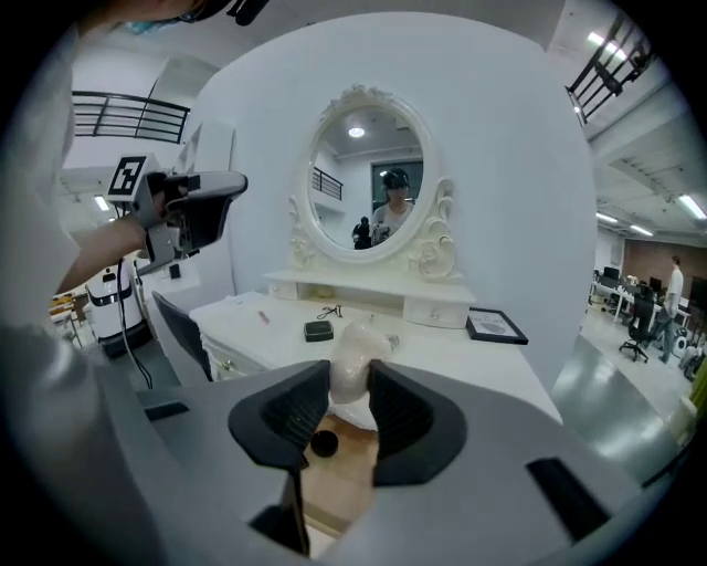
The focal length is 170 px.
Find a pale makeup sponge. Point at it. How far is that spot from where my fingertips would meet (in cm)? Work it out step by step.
Where the fingertips would meet: at (343, 358), depth ≈ 10.7 cm
Pale makeup sponge: at (357, 352), depth ≈ 9.5 cm
Forward = object depth − fingertip depth = 9.5 − 10.7 = -1.2 cm
Right of the fingertips ≈ 0.9 cm
Down from the fingertips ≈ -1.0 cm
Distance = √(forward² + right² + down²) = √((-1.2)² + 0.9² + (-1.0)²) = 1.8 cm
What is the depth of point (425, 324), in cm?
42.0
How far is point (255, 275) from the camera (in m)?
0.943
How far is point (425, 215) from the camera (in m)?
0.464
